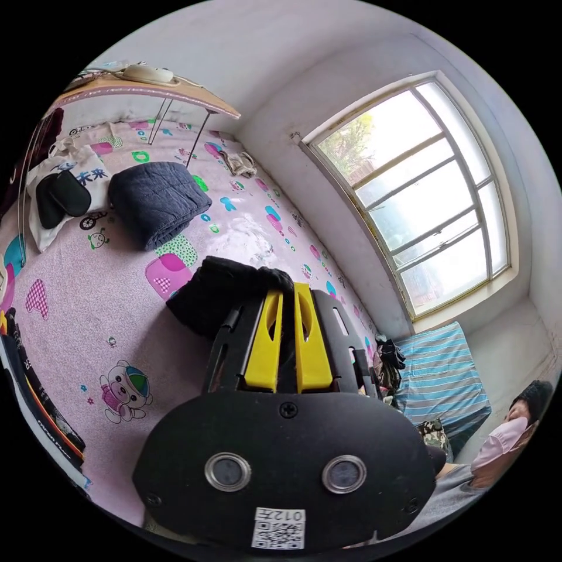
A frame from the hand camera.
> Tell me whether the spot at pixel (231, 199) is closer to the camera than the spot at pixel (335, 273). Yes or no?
Yes.
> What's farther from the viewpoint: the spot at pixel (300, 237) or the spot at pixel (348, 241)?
spot at pixel (348, 241)
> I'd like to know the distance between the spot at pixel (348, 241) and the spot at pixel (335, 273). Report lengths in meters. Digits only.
0.32
